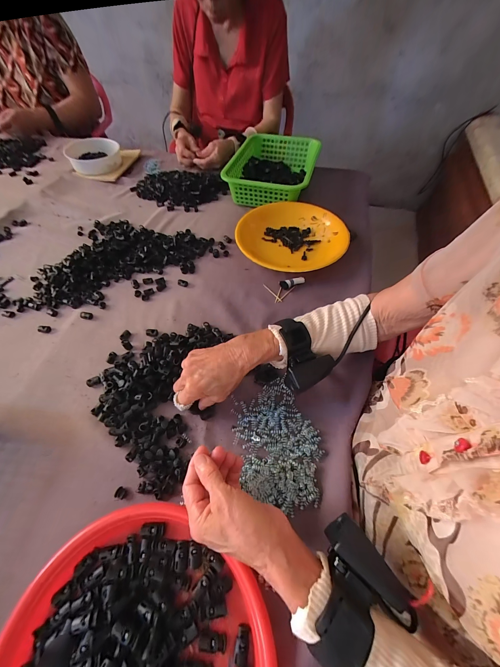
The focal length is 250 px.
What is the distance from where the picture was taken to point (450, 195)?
4.275 feet

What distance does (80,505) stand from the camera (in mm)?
301

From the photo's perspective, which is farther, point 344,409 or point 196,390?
point 344,409

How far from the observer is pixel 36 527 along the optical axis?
0.29 meters

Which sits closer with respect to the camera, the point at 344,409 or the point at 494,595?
the point at 494,595

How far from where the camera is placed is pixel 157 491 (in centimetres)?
30.2

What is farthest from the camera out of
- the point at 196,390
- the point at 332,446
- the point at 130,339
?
the point at 130,339

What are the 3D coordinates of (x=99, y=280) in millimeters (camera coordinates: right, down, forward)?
(-317, -109, 512)

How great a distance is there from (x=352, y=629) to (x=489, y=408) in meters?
0.18

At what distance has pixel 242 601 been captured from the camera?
25.2 cm

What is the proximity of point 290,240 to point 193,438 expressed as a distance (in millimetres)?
469

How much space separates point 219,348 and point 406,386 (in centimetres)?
21.9

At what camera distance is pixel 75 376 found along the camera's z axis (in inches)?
15.70

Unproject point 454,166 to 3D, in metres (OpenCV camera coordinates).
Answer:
(1.016, -0.828, 1.285)

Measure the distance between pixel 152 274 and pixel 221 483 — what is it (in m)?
0.45

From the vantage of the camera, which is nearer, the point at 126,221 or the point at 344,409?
the point at 344,409

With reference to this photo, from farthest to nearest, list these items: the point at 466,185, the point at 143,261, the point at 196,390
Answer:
the point at 466,185 → the point at 143,261 → the point at 196,390

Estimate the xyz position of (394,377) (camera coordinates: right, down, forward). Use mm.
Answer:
(162, 51, 279)

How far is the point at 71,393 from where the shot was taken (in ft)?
1.25

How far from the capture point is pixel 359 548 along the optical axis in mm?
217

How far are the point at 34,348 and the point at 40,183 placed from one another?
617 mm

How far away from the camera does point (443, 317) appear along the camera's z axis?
0.23 m

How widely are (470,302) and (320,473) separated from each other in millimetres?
252
